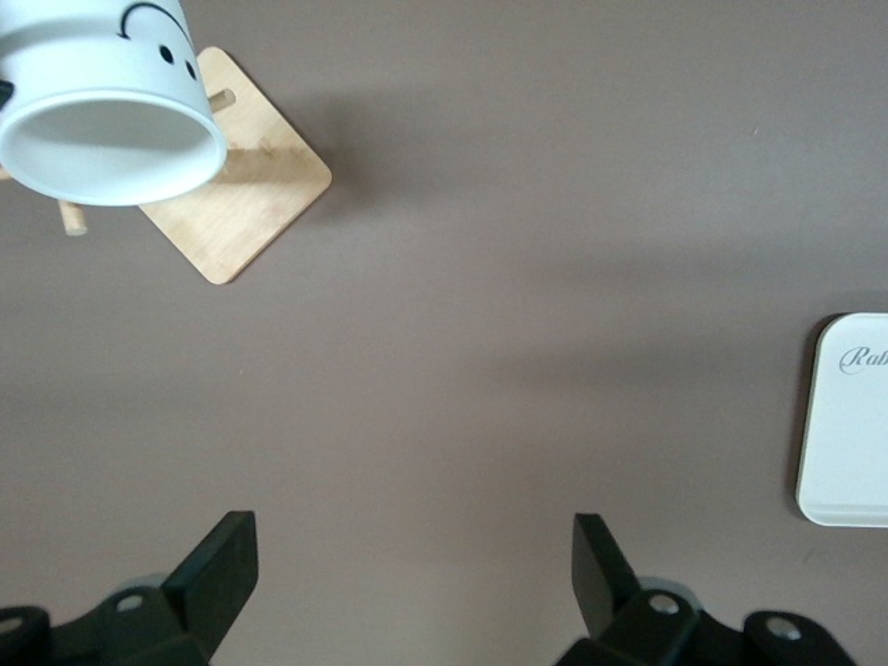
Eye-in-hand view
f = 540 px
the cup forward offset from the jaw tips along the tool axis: 11.5 cm
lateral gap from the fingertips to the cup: left: 15.9 cm
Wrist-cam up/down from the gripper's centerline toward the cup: up
